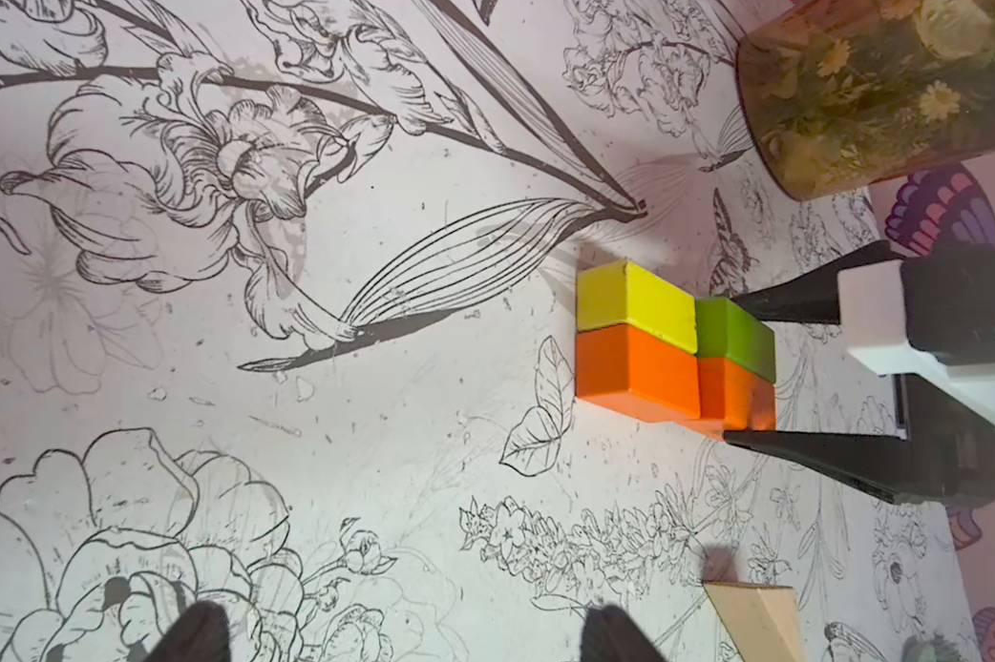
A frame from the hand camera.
If the robot collected items in top-down order as shown in the photo, which of the orange brick located at (635, 374) or the tan triangle would be collected earlier?
=> the orange brick
A person stands in front of the camera, facing it. Which of their hands, right or left, is farther from the green brick located at (737, 339)?
=> right
Which way should the gripper move sideways to bump into the tan triangle, left or right, from the camera's view?
=> right
After mirroring the image left-to-right, is the green brick located at (737, 339) on the right or left side?
=> left
